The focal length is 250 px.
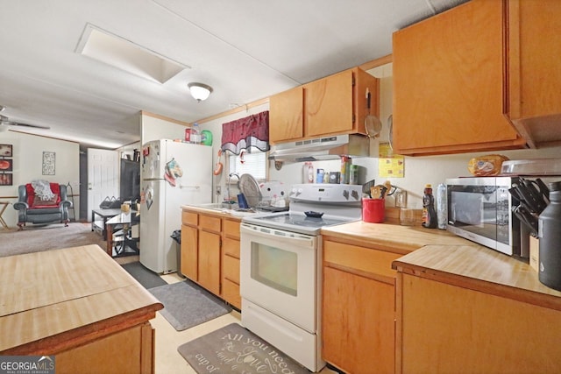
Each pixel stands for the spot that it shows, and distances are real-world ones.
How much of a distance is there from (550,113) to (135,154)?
6071mm

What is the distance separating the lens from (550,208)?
797 mm

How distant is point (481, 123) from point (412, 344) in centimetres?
111

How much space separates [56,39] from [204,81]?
1204 mm

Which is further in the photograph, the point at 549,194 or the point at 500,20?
the point at 500,20

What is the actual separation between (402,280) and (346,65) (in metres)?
1.79

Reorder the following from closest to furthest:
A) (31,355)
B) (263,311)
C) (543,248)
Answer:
(31,355) < (543,248) < (263,311)

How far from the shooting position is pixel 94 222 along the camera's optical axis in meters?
5.77

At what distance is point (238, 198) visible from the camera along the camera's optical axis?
2811mm

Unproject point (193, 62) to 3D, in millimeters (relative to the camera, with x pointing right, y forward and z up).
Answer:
(-788, 2236, 1125)

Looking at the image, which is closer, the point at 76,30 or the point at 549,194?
the point at 549,194

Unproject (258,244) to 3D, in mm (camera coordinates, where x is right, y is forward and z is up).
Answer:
(-173, 1918, -448)

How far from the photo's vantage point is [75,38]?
6.59 feet

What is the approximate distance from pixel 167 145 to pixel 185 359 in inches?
96.2

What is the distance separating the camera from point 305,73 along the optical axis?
227 cm

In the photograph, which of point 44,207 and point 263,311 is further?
point 44,207

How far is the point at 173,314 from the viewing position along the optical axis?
7.27 ft

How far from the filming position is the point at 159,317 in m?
2.19

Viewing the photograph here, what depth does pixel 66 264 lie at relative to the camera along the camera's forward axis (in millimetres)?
1062

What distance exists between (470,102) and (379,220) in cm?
90

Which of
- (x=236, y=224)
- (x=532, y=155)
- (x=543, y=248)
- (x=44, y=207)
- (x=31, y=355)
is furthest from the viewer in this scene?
(x=44, y=207)

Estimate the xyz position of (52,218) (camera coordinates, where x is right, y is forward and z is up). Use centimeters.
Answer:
(-570, 618, -79)

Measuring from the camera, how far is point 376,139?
2.04 m
